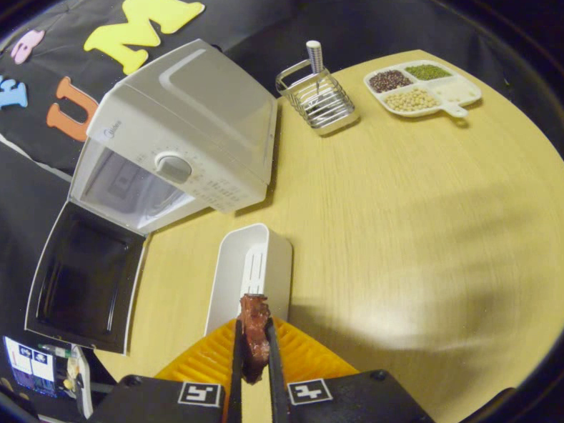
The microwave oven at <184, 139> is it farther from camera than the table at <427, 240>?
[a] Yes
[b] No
a
